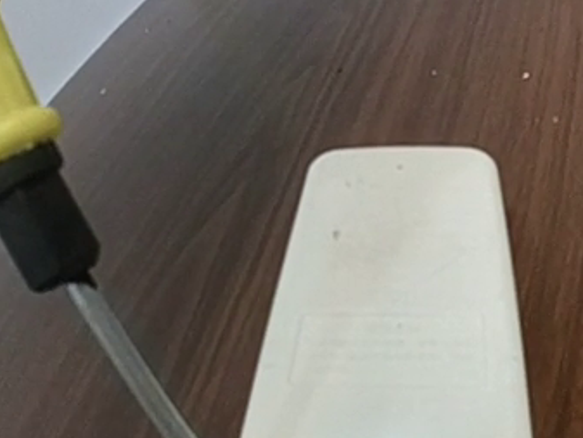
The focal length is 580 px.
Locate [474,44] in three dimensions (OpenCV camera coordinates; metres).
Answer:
(0.075, -0.074, 0.226)

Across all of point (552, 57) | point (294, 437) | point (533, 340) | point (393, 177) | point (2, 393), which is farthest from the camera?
point (2, 393)

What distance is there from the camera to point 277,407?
0.341ft

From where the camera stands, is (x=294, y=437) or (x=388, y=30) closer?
(x=294, y=437)

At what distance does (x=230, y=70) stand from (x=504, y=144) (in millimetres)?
213

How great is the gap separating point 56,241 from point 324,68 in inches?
8.87

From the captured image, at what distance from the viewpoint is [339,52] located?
0.937 ft

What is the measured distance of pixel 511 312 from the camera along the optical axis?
0.11 meters

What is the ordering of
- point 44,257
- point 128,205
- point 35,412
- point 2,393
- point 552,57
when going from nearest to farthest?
point 44,257, point 552,57, point 35,412, point 2,393, point 128,205

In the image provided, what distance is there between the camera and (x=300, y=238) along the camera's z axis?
139mm

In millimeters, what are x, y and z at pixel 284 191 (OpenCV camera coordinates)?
(-3, -11, 225)

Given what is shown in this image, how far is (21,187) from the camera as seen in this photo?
74 mm

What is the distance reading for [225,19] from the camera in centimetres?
43.9

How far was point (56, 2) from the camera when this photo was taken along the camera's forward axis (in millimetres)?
665

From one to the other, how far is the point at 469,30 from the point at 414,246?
0.15 m

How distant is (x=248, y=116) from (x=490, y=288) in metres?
0.20

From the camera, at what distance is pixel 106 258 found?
0.27 metres

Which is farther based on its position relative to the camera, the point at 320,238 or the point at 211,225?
the point at 211,225

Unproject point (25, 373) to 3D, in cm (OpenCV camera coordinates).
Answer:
(-12.5, 6.9, 24.6)

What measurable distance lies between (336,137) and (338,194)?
8.7cm

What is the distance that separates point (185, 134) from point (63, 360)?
142 millimetres

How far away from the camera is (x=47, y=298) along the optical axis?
0.28 metres

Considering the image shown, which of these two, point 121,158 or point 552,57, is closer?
point 552,57
